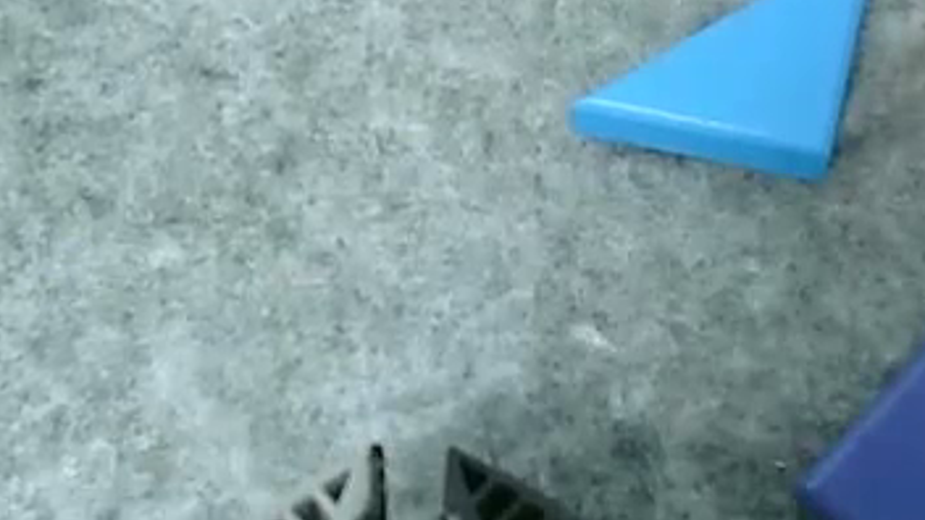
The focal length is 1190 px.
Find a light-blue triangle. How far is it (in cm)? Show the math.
Location: (734, 85)
Edge pixels: (717, 21), (808, 178)
Size in pixels = sqrt((808 - 717)^2 + (178 - 21)^2) = 181 px
Actual size: about 2.5 cm
Distance from the camera = focal length * actual size / size in pixels = 1190 * 2.5 / 181 = 16.4 cm
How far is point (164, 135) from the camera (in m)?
0.17
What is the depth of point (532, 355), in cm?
16.2
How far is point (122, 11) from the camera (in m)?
0.17
